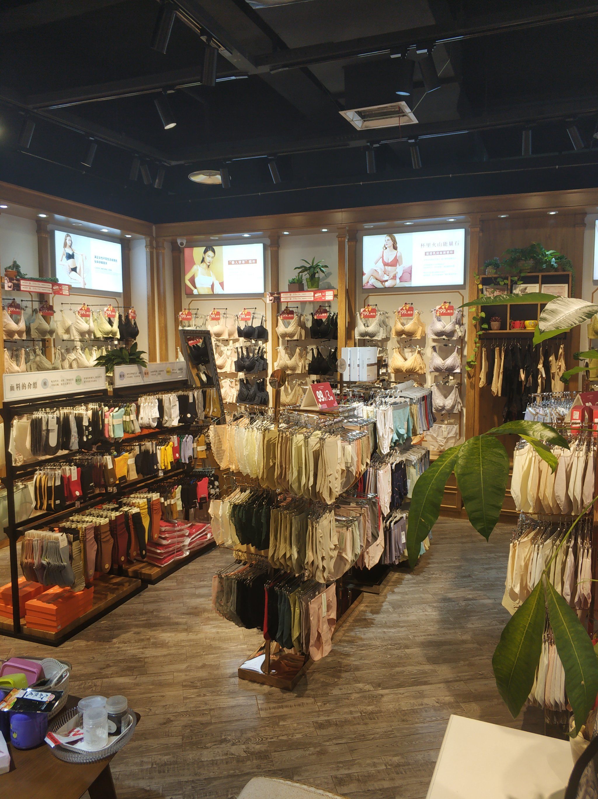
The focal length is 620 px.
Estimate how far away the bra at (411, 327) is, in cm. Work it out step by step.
Edge pixels: (391, 331), (425, 331)
Physical size ~ 31.0 cm
Apparent size = 425 - 391 = 34 px
Distance from the camera = focal length * physical size / apparent size = 620 * 31.0 / 34 = 565.3 cm
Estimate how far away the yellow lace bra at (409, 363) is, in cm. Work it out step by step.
Edge pixels: (389, 363), (425, 363)
Physical size ~ 31.5 cm
Apparent size = 425 - 389 = 36 px
Distance from the camera = focal length * physical size / apparent size = 620 * 31.5 / 36 = 542.5 cm
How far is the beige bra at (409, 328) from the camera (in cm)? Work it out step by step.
Edge pixels: (391, 332), (425, 332)
Physical size ~ 31.1 cm
Apparent size = 425 - 391 = 34 px
Distance from the camera = focal length * physical size / apparent size = 620 * 31.1 / 34 = 567.1 cm
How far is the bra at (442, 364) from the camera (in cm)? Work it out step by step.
Edge pixels: (428, 363), (461, 363)
Physical size ~ 29.0 cm
Apparent size = 461 - 428 = 33 px
Distance from the camera = focal length * physical size / apparent size = 620 * 29.0 / 33 = 544.8 cm
